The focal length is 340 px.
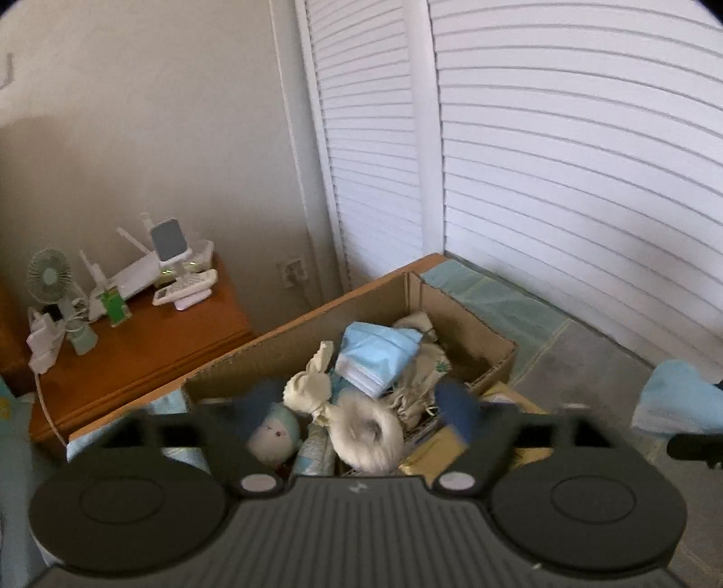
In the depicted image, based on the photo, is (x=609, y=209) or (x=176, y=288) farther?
(x=176, y=288)

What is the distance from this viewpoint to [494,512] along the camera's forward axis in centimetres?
4.8

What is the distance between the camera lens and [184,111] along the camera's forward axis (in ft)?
2.017

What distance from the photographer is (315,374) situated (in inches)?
9.20

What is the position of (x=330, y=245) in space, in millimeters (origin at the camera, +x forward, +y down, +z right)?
(973, -168, -77)

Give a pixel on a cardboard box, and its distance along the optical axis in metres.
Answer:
[470, 330], 0.269 metres

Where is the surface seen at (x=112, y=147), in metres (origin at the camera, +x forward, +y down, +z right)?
(0.553, -0.355, -0.557)

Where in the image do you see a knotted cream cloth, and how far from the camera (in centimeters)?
[312,387], 22.6 centimeters

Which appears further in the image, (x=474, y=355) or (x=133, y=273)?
(x=133, y=273)

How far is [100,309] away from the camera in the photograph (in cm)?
57.4

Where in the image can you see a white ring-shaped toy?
[368, 428]

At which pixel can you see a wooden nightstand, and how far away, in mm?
(149, 344), 485 mm

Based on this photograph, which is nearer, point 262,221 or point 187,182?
point 187,182

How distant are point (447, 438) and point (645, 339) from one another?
0.270m

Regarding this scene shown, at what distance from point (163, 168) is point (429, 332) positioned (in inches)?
28.04

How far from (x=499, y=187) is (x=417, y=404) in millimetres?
286

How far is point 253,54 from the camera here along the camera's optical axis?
626 mm

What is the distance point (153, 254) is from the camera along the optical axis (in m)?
0.659

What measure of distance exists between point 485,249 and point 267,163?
60.8 centimetres

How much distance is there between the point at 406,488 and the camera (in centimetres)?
5.8

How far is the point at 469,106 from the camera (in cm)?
34.9
